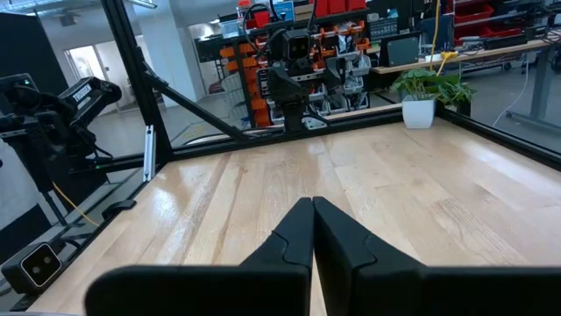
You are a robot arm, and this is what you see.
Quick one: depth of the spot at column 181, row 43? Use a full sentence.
The z-distance from the camera to the spot at column 181, row 43 is 467.4 centimetres.
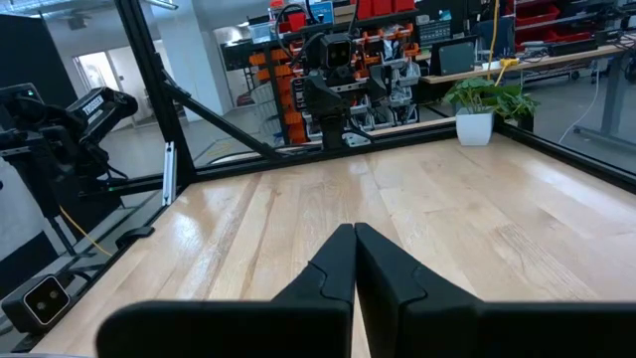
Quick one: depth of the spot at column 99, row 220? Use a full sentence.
The z-distance from the camera to the spot at column 99, row 220 is 288.3 centimetres.
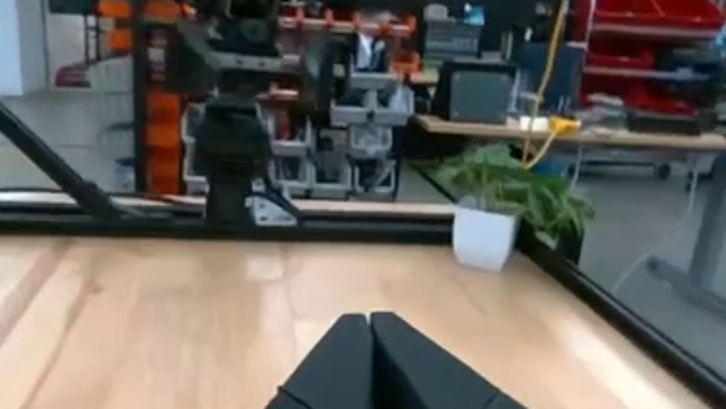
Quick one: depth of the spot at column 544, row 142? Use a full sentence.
The z-distance from the camera to the spot at column 544, row 142 is 240.4 centimetres.
